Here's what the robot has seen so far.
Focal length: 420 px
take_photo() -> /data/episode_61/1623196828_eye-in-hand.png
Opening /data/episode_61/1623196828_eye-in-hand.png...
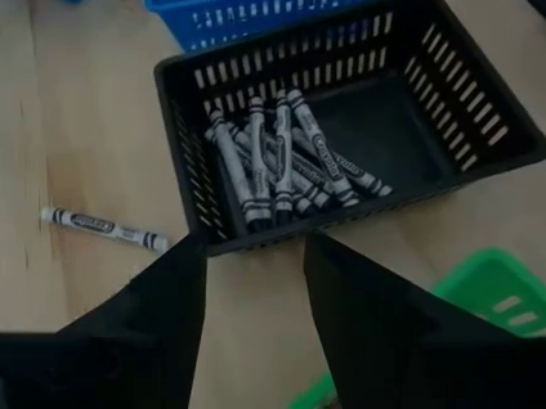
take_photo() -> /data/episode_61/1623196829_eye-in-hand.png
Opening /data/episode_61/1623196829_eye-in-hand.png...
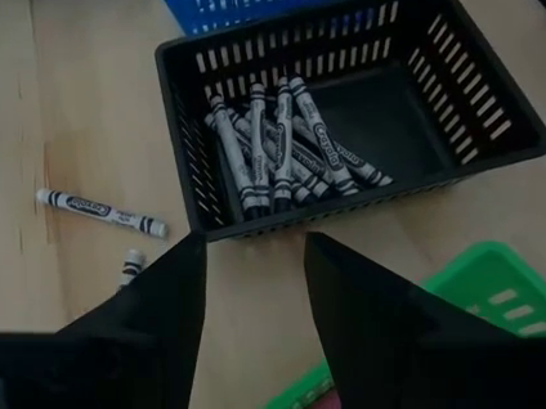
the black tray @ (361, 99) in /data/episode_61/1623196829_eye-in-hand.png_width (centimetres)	15.5
